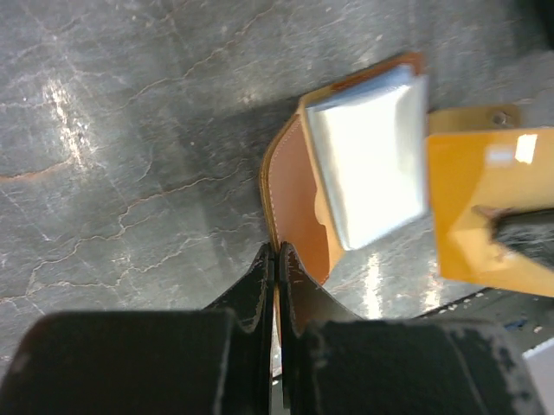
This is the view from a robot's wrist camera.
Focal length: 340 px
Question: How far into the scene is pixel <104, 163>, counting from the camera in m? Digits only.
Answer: 0.158

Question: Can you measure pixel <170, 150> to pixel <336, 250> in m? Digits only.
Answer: 0.110

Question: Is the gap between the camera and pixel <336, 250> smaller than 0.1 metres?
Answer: No.

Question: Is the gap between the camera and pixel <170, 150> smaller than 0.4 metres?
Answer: Yes.

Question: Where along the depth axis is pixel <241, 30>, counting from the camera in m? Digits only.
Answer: 0.159

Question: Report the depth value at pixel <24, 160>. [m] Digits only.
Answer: 0.146

